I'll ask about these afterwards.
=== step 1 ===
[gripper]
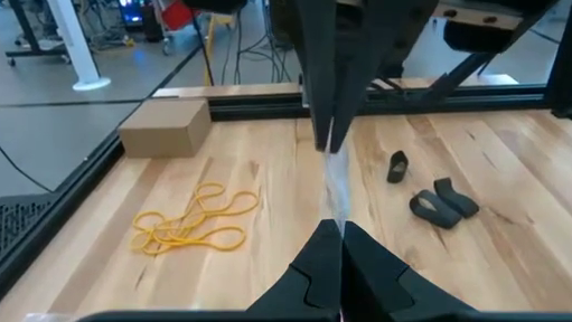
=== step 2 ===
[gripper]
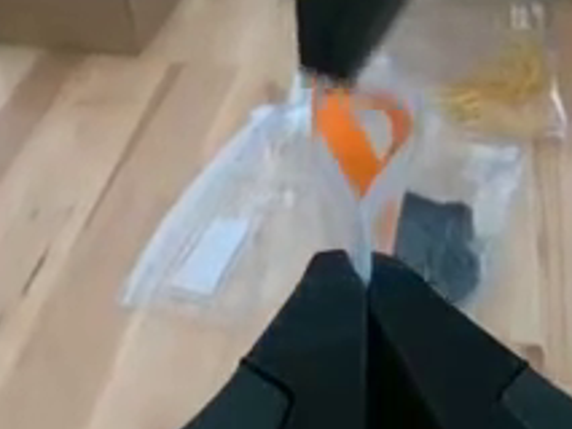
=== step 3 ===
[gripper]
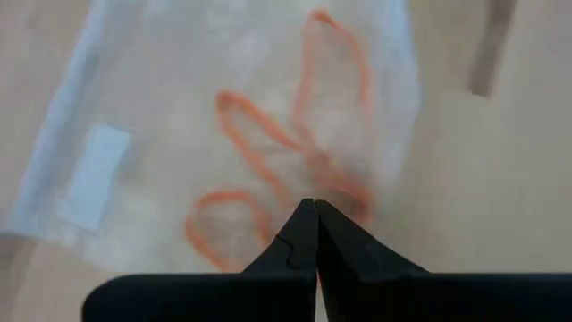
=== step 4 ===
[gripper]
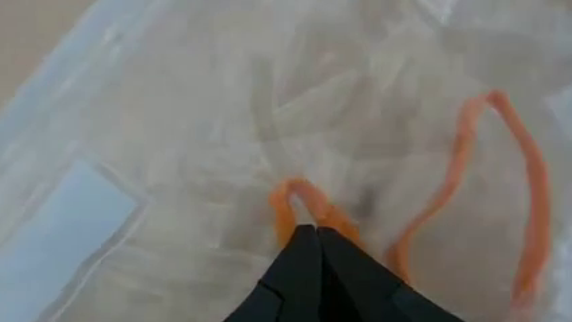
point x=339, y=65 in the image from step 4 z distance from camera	128 mm
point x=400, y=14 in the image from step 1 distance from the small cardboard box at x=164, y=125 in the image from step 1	443 mm
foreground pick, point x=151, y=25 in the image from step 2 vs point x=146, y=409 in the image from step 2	point x=146, y=409 in the image from step 2
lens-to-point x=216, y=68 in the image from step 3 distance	136 mm
